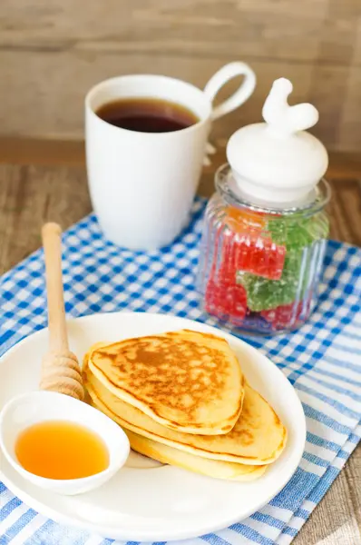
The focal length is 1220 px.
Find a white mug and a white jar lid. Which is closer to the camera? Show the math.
White mug: at (152, 160), depth ≈ 83.1 cm
White jar lid: at (278, 152), depth ≈ 75.4 cm
Comparison: 75.4 < 83.1
Answer: white jar lid
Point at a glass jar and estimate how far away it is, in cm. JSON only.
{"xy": [261, 259], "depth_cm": 77.8}
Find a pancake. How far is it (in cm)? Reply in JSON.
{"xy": [230, 446], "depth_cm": 66.8}
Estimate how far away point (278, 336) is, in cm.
81.1
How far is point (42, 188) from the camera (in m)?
0.949
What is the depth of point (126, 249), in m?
0.889
